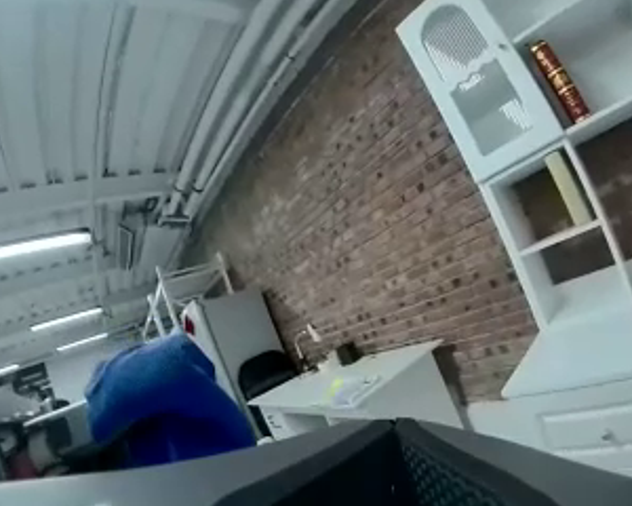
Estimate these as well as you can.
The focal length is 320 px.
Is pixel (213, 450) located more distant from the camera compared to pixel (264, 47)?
no
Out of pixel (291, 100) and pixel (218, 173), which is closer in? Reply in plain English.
Pixel (291, 100), it seems.
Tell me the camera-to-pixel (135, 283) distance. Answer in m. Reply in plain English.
The depth is 5.18 metres.
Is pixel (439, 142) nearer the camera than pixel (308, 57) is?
yes
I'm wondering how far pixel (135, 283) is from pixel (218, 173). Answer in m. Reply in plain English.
Around 3.40 metres, point to point.
